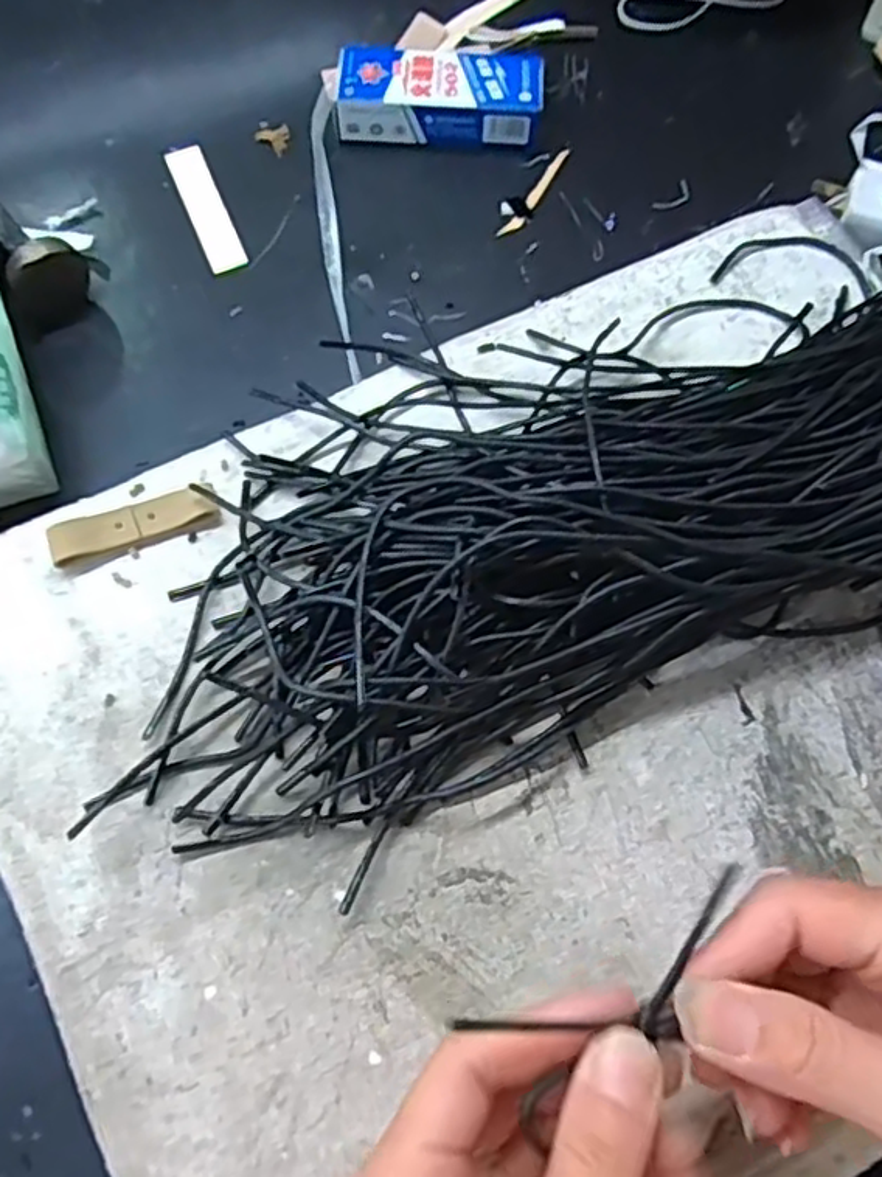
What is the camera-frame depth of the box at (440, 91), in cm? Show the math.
Opposite edges: (335, 94), (543, 100)
Real size across the line of sight ~ 10.7 cm
Size in pixels = sqrt((543 - 335)**2 + (100 - 94)**2) = 208 px
Focal length ~ 880 px
Depth = focal length * real size / size in pixels = 880 * 10.7 / 208 = 45.3 cm
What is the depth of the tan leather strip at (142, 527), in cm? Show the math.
Opposite edges: (50, 552), (218, 507)
Real size across the line of sight ~ 6.4 cm
Size in pixels = sqrt((218 - 50)**2 + (552 - 507)**2) = 174 px
Depth = focal length * real size / size in pixels = 880 * 6.4 / 174 = 32.4 cm
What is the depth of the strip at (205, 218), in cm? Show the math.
Opposite edges: (179, 148), (232, 271)
Real size across the line of sight ~ 6.7 cm
Size in pixels = sqrt((232 - 179)**2 + (271 - 148)**2) = 134 px
Depth = focal length * real size / size in pixels = 880 * 6.7 / 134 = 44.0 cm
